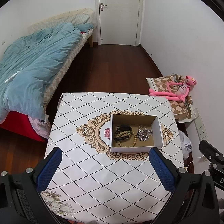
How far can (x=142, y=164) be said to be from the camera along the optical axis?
337 millimetres

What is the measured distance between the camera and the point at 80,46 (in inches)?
41.17

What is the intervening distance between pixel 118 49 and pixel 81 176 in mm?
2240

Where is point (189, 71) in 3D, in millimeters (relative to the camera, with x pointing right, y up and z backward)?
(722, 378, -738)

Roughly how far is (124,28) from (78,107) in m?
2.223

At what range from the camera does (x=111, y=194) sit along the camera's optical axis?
272mm

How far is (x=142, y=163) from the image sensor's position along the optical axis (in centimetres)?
34.0

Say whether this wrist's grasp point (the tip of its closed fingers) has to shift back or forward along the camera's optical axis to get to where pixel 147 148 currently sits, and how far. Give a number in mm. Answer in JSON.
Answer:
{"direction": "forward", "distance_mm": 196}

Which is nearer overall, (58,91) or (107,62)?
(58,91)

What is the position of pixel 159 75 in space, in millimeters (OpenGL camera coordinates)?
(695, 532, -1374)

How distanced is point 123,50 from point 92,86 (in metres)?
1.265

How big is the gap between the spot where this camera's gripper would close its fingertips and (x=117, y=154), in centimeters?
25.6

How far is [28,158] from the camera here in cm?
66.1

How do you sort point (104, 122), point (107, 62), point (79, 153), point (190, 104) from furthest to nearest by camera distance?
point (107, 62)
point (190, 104)
point (104, 122)
point (79, 153)

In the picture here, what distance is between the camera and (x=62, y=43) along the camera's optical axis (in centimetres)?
72.3

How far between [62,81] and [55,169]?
139.4 centimetres

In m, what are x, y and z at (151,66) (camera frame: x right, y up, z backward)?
(0.668, 0.761, -1.569)

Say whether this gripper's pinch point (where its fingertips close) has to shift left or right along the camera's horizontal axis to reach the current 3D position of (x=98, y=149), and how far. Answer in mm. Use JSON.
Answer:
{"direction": "left", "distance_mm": 39}

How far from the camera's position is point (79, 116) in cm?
44.2

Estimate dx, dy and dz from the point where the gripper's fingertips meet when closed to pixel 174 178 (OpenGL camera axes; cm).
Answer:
(5.8, -0.9, 7.0)

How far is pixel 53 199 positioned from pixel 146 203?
13.04 inches

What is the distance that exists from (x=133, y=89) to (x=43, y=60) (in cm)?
97.6

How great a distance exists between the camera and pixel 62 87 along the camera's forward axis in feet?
3.858

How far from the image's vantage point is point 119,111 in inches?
18.41

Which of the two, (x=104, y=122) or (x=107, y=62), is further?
(x=107, y=62)

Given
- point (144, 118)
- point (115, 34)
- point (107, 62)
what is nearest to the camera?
point (144, 118)
